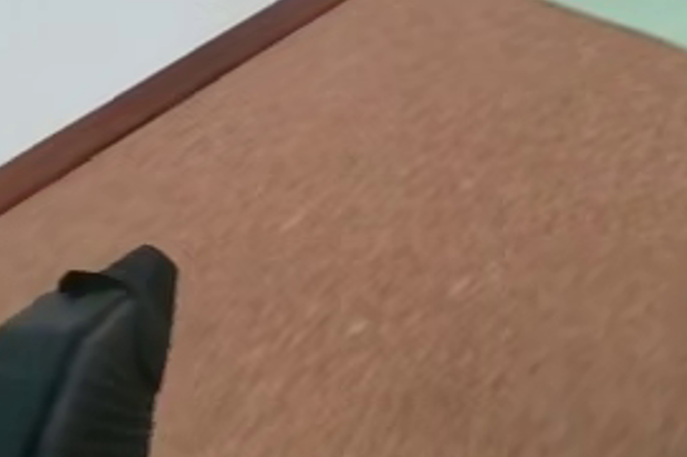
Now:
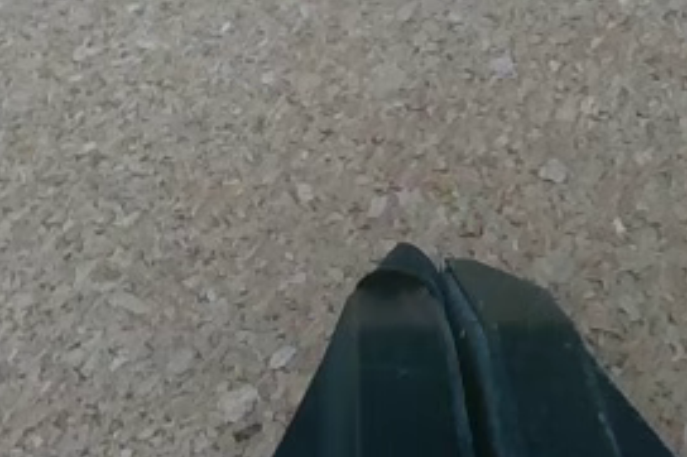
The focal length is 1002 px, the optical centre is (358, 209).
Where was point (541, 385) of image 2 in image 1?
on the gripper
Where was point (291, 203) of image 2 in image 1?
out of view
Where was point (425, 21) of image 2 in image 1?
out of view
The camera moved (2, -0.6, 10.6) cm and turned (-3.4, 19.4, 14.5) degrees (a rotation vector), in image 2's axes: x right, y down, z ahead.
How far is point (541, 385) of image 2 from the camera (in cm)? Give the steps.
Same point in image 1: it moves with the camera, so can't triangulate
Estimated depth ≈ 7.7 cm
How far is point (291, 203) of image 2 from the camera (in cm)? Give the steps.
Same point in image 1: out of view, so can't triangulate
Estimated depth ≈ 12.4 cm
